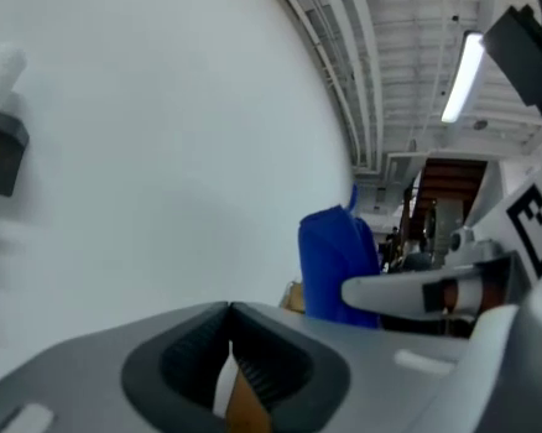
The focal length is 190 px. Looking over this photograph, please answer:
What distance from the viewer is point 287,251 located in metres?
1.003

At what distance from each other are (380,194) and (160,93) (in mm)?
5256

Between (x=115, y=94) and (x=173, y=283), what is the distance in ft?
1.485

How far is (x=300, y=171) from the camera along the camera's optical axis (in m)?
1.077

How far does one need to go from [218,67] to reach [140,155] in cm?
39.4

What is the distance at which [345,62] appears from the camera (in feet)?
5.883

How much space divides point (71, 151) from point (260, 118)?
64.6cm

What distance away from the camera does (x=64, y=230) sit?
0.192 m

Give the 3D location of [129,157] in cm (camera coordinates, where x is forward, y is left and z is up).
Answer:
(28.5, 27.4, 11.8)

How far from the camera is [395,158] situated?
3293 mm

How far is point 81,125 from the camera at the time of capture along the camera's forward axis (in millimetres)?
192

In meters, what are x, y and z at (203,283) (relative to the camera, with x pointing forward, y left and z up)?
(0.498, 0.189, -0.200)

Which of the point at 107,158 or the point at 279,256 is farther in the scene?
the point at 279,256

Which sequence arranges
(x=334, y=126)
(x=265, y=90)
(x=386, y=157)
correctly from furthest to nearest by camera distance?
(x=386, y=157), (x=334, y=126), (x=265, y=90)

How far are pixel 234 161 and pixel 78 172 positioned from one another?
43.4cm

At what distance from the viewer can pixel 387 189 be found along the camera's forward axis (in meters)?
4.483

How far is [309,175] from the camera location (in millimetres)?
1235

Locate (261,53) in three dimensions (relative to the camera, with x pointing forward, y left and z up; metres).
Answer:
(0.676, 0.003, 0.730)

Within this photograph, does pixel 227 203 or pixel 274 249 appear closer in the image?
pixel 227 203

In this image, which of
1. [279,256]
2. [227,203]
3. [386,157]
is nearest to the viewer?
[227,203]

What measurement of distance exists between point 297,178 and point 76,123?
987 millimetres

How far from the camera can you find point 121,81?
23.7 centimetres

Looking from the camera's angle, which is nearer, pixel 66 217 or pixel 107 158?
pixel 66 217
